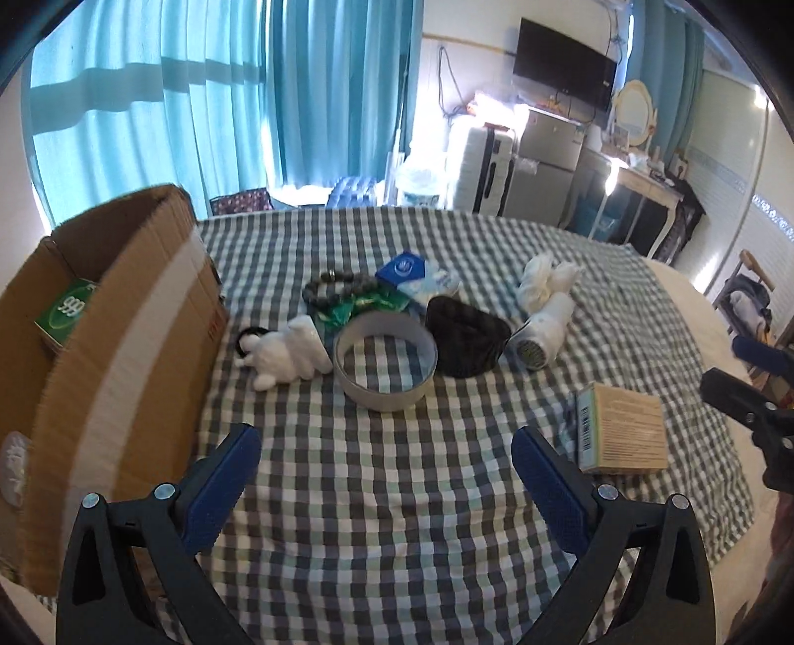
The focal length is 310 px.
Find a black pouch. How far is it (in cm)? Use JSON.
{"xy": [467, 342], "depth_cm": 23.7}
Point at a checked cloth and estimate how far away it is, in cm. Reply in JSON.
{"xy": [397, 520], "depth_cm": 18.0}
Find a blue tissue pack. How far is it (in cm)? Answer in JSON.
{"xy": [412, 272], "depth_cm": 30.3}
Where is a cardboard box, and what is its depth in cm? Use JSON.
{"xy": [124, 317], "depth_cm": 12.0}
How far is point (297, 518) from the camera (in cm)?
17.4
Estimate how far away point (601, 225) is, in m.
1.532
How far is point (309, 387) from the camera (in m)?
0.240
